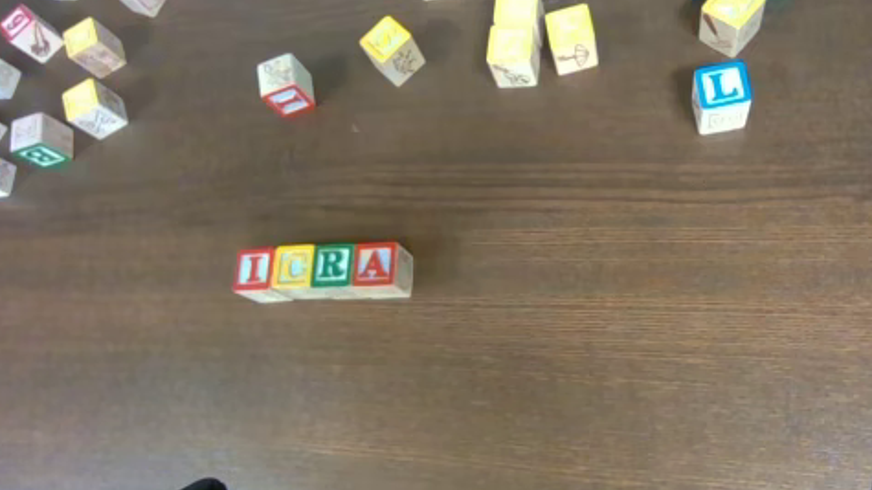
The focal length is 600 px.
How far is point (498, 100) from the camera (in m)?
0.443
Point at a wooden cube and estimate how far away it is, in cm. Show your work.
Pixel: (96, 111)
Edges: (72, 122), (118, 95)
Size in pixels = sqrt((118 - 72)**2 + (122 - 95)**2) = 53 px
Actual size ~ 4.2 cm
Depth = focal length * actual size / size in pixels = 600 * 4.2 / 53 = 47.5 cm
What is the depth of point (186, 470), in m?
0.416
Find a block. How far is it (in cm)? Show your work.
Pixel: (390, 44)
Edges: (376, 68), (410, 34)
Size in pixels = sqrt((410 - 376)**2 + (68 - 34)**2) = 48 px
Actual size ~ 3.5 cm
Depth = focal length * actual size / size in pixels = 600 * 3.5 / 48 = 43.8 cm
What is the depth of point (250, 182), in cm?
47.1
